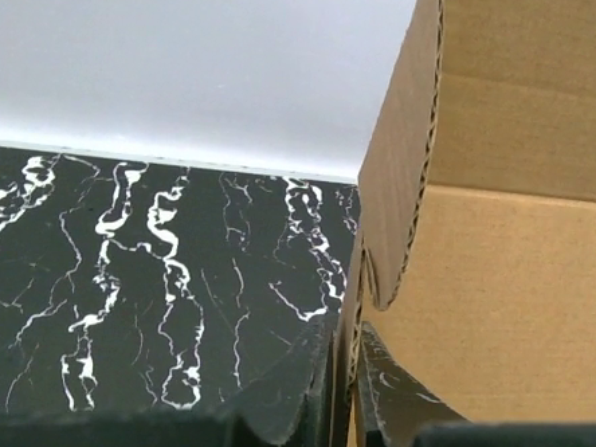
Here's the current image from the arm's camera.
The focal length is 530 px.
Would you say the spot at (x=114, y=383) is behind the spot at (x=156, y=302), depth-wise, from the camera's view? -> no
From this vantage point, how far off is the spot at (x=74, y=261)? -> about 40.9 centimetres
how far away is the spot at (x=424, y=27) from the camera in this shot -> about 11.7 centimetres
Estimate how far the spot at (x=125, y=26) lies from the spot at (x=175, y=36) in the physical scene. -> about 4.0 centimetres
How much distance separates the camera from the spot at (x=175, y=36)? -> about 48.2 centimetres
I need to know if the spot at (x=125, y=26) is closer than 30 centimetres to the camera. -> no
